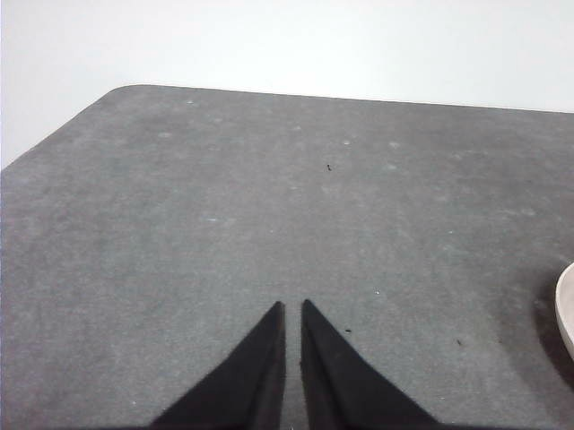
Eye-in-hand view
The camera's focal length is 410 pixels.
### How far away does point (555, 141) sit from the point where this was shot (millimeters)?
598

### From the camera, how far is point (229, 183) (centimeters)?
43.1

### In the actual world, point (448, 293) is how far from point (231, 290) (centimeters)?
16.2

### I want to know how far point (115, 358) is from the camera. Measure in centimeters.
24.3

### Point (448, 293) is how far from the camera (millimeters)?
308

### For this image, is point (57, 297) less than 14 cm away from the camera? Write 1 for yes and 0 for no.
0

